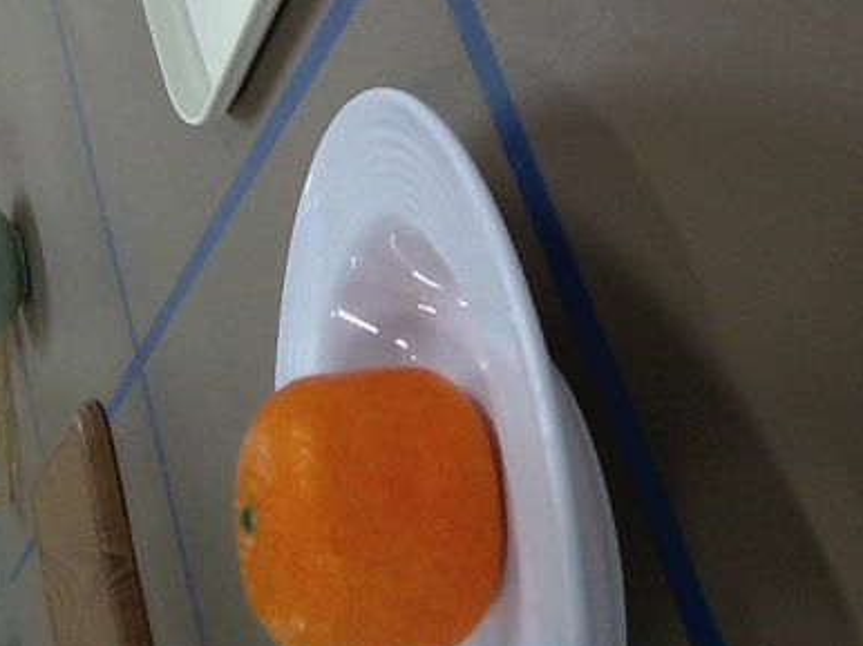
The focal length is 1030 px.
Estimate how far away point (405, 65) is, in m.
0.29
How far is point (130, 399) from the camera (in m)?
0.61
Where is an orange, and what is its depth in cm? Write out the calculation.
Location: (367, 501)
Edge pixels: (237, 530), (502, 502)
Apparent span = sqrt((502 - 237)^2 + (530 - 502)^2) = 266 px
True span ≈ 5.4 cm
Distance from the camera = focal length * true span / apparent span = 1030 * 5.4 / 266 = 20.9 cm
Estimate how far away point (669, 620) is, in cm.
21.9
